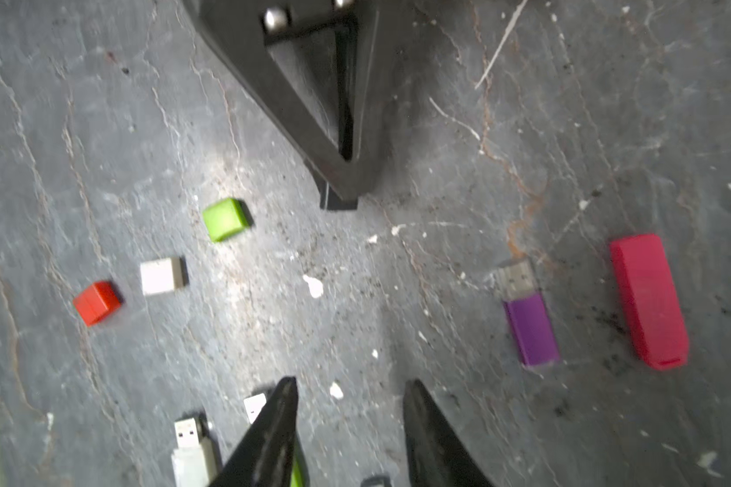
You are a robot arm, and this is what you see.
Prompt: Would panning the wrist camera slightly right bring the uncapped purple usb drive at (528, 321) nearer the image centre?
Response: Yes.

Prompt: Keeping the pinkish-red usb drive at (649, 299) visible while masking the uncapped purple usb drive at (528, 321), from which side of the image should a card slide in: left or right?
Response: Left.

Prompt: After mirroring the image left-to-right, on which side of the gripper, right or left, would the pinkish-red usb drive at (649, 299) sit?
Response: Left.

